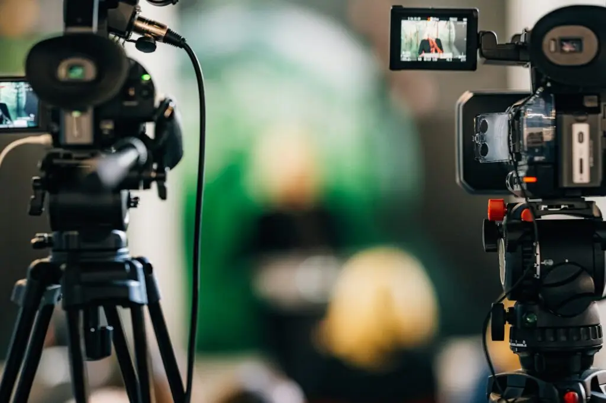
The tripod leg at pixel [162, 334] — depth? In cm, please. Looks like 98.9 centimeters.
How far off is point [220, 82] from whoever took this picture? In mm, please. Looks like 1374 millimeters.
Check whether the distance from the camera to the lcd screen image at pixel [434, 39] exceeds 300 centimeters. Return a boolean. false
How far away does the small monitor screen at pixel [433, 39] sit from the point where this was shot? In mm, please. The camera is 1089 millimeters from the small monitor screen at pixel [433, 39].
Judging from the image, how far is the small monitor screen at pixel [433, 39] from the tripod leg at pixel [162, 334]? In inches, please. Close to 16.9 inches.
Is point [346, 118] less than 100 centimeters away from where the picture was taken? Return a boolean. false
